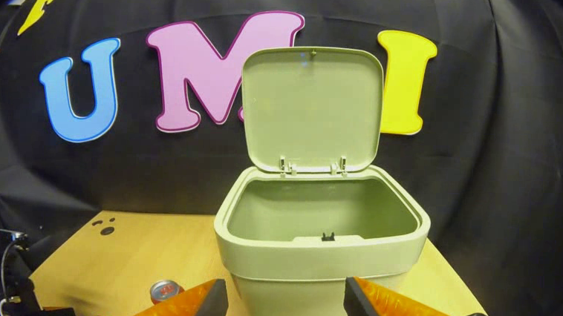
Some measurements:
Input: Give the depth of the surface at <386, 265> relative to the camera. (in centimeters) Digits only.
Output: 16.5
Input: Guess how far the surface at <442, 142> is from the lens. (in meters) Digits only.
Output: 0.550
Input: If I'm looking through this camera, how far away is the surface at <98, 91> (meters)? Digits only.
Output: 0.465
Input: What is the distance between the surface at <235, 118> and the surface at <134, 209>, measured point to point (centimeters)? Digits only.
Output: 55.3
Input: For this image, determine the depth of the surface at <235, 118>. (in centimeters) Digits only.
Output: 53.4
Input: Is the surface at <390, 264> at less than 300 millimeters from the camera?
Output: yes
